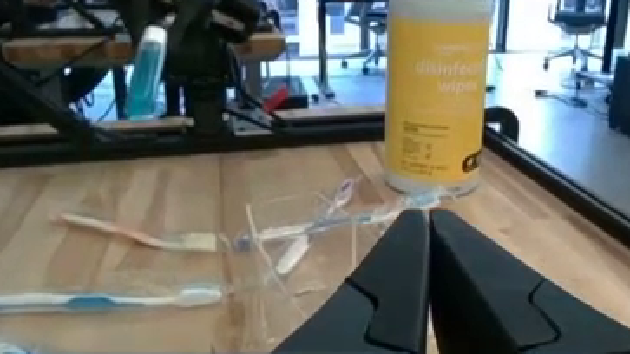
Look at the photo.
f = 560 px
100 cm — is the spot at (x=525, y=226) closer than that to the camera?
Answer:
Yes.
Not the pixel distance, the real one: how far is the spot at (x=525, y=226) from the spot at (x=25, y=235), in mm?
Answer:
465 mm.
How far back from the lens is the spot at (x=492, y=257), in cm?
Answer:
8.1 cm.
